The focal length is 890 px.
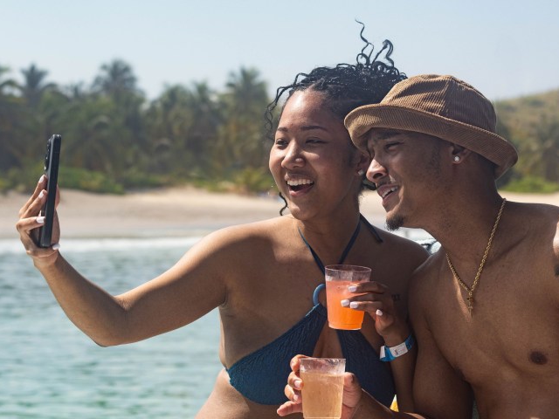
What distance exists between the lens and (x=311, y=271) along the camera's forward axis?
3390 millimetres

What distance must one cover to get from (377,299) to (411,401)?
46cm

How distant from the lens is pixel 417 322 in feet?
10.2

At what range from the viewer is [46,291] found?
17.1 metres

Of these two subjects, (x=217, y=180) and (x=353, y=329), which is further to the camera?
(x=217, y=180)

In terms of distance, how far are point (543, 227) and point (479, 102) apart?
459 millimetres

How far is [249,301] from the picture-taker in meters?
3.34

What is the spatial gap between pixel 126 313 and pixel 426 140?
3.98ft

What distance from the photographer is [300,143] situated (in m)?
3.24

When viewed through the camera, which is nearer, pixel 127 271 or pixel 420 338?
pixel 420 338

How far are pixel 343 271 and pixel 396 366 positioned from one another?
473mm

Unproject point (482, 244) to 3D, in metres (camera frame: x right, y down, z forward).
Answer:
(0.66, 0.11, 2.87)

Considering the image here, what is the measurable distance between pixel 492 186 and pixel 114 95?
75279 mm

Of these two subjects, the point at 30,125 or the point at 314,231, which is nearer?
the point at 314,231

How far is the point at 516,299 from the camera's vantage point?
9.10 feet

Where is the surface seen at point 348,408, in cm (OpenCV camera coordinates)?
(22, 63, 282)

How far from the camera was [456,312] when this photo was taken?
296 cm

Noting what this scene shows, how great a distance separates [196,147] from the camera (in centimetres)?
6600

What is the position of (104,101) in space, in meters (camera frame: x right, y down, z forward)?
(-11.45, -7.05, 57.76)

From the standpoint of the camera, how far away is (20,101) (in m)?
55.2

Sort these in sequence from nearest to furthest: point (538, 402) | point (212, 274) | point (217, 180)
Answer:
1. point (538, 402)
2. point (212, 274)
3. point (217, 180)

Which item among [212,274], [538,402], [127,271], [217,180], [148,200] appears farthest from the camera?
[217,180]

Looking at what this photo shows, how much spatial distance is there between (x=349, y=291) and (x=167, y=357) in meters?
8.78
